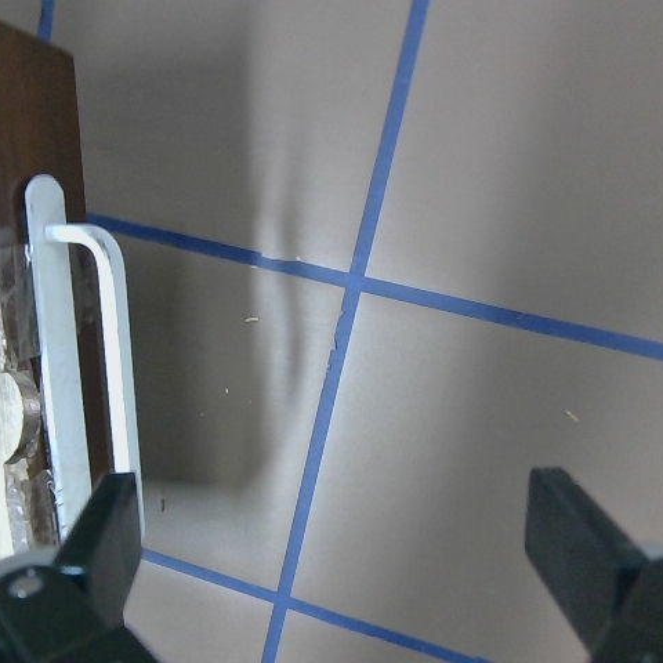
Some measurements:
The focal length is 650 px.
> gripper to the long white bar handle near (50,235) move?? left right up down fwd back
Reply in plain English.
0.110 m to the left, 0.054 m up and 0.117 m forward from the fingertips.
